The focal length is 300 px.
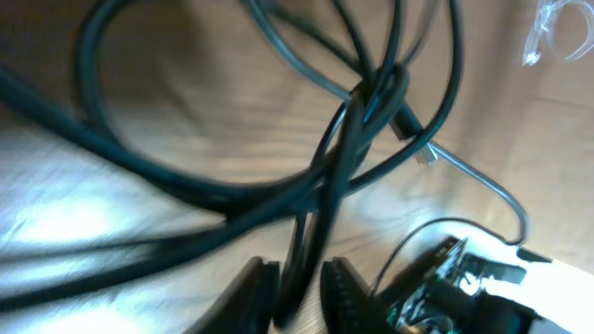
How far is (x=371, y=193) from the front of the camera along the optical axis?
27.9 cm

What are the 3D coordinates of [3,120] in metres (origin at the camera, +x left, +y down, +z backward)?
(0.084, -0.013, -0.085)

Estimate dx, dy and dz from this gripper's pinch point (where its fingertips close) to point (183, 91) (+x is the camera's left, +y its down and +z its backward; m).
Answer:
(0.045, -0.064, -0.024)

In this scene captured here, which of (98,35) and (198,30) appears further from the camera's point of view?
(198,30)

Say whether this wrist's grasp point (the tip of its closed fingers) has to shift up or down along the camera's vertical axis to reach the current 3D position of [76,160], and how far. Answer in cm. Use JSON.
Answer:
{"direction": "up", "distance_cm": 3.6}

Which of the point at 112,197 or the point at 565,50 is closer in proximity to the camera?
the point at 112,197

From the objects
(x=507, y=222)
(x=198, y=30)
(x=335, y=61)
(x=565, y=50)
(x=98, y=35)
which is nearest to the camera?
(x=98, y=35)

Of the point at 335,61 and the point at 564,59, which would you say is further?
the point at 564,59

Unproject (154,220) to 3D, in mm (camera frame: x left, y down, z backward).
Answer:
(62, 23, -129)

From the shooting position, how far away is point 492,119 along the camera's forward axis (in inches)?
21.44

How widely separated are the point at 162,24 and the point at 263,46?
4.6 cm

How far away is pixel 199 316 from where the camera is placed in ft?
0.555

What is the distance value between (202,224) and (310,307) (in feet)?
0.540

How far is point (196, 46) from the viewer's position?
117mm

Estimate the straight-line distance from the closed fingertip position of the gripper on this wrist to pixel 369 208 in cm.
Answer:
20.3

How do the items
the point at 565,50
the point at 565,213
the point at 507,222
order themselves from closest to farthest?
the point at 565,50 < the point at 565,213 < the point at 507,222

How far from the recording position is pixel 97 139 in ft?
0.333

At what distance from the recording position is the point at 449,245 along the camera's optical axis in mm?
599

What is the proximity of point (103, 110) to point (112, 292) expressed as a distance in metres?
0.078

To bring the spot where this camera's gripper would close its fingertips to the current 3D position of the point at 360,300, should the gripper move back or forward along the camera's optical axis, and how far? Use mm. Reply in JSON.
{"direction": "back", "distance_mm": 29}

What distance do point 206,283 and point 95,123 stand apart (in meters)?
0.103

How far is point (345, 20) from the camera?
0.565 feet

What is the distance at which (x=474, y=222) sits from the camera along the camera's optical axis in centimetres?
81.3

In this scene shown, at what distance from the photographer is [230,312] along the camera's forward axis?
6.2 cm

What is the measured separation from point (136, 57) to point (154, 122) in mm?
24

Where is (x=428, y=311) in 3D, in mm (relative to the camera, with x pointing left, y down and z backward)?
(-200, 222, -463)
